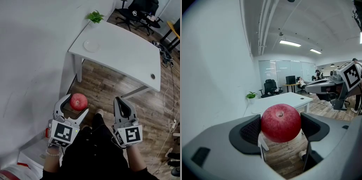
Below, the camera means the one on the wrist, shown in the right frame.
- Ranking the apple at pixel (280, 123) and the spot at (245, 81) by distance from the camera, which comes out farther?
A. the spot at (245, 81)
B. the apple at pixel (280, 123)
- A. the spot at (245, 81)
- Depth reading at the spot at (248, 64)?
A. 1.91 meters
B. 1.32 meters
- B. 1.32 meters
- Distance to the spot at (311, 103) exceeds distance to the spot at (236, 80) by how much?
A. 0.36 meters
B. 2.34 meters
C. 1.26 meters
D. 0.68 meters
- C. 1.26 meters
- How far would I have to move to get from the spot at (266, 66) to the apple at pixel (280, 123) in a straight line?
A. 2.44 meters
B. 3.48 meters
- B. 3.48 meters
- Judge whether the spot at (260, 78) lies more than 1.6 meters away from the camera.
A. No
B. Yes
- B. Yes
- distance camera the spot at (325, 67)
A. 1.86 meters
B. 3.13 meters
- B. 3.13 meters
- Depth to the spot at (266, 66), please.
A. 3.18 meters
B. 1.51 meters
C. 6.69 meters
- A. 3.18 meters
